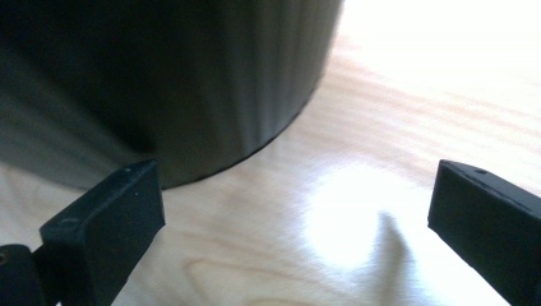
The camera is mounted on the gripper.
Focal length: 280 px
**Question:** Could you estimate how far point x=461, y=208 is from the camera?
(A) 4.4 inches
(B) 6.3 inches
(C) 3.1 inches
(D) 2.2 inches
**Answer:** (C) 3.1 inches

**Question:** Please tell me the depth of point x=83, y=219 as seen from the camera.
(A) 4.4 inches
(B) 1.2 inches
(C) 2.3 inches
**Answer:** (C) 2.3 inches

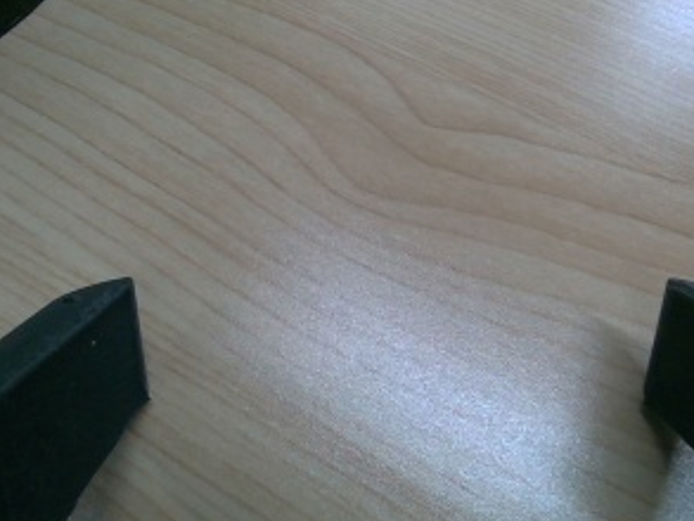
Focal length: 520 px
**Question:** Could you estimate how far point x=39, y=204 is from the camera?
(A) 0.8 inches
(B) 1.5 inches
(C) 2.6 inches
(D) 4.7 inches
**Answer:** (D) 4.7 inches

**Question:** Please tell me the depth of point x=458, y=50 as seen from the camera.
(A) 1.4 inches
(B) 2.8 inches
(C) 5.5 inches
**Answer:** (C) 5.5 inches

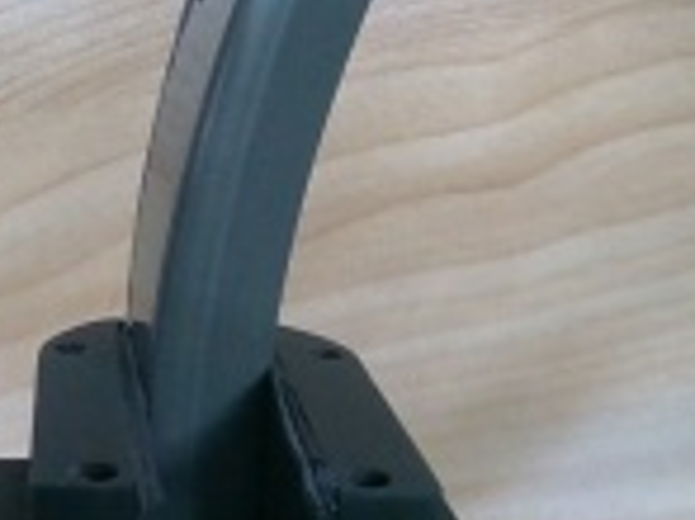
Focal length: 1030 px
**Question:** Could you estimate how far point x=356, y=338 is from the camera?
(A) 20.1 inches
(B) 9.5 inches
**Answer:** (B) 9.5 inches

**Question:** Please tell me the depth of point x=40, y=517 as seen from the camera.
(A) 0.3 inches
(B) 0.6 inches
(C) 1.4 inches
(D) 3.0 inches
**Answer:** (D) 3.0 inches

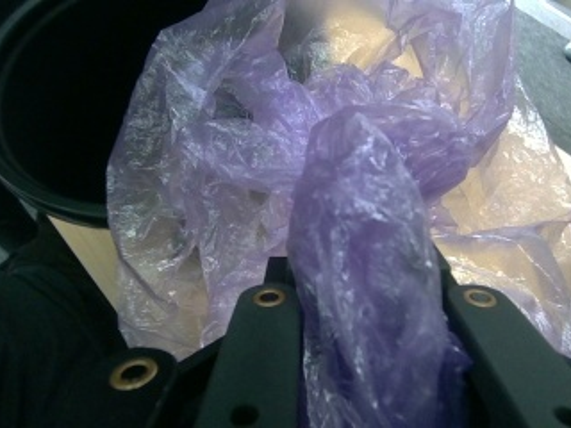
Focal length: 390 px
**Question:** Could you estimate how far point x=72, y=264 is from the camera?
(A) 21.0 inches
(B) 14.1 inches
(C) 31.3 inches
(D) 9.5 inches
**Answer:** (A) 21.0 inches

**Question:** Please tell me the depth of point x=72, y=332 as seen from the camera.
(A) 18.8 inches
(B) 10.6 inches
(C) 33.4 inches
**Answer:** (A) 18.8 inches

